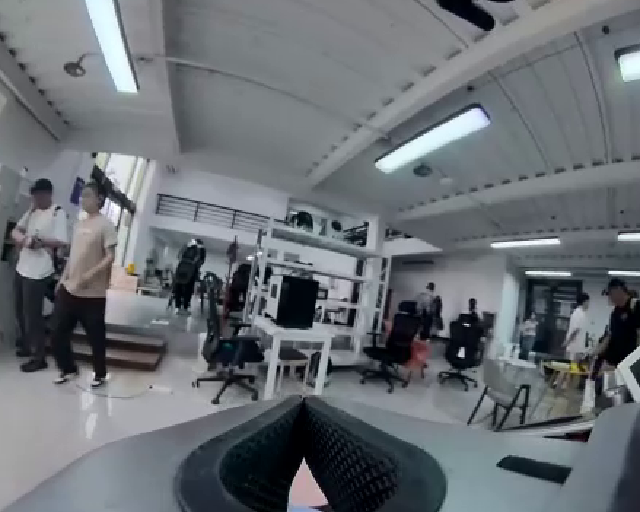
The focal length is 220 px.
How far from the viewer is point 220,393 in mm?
1568

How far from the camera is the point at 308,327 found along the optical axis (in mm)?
1943

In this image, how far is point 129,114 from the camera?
1886 mm

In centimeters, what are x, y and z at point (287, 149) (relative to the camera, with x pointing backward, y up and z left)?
(-274.6, 138.2, 39.1)

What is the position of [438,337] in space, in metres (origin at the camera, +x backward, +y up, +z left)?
(-5.453, -2.140, -3.275)

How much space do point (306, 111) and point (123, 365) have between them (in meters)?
3.212

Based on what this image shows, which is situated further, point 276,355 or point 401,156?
point 401,156

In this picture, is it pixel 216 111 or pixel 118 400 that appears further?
pixel 216 111

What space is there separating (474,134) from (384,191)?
1.685 meters

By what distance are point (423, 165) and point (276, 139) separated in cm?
167.8

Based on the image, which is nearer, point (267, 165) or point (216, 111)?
point (216, 111)

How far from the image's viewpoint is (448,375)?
3073 mm

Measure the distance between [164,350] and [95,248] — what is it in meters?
1.624

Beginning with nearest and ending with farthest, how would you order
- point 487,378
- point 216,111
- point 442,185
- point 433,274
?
1. point 487,378
2. point 216,111
3. point 442,185
4. point 433,274

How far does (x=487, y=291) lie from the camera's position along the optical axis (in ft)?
16.015

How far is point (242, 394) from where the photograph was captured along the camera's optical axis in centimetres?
175.3

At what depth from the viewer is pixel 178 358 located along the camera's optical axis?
2203mm

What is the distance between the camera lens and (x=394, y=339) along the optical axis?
2.873 meters

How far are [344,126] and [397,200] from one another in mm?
1836

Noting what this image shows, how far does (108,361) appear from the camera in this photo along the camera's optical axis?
1.508 metres

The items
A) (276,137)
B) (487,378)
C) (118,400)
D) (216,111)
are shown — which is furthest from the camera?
(276,137)

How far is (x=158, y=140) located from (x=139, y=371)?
2.857 m

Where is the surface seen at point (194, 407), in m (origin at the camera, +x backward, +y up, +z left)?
(-1.358, -1.213, 1.010)
